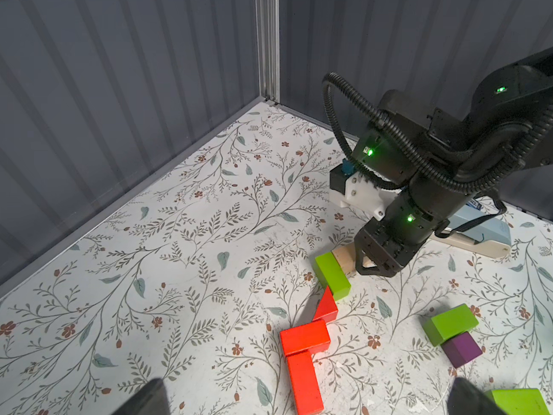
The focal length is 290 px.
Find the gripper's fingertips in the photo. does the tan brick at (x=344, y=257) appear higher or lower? Higher.
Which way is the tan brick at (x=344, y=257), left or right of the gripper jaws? Right.
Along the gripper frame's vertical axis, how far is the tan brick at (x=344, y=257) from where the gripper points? 14.1 cm down.
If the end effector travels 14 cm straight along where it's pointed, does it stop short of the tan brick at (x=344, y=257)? Yes.
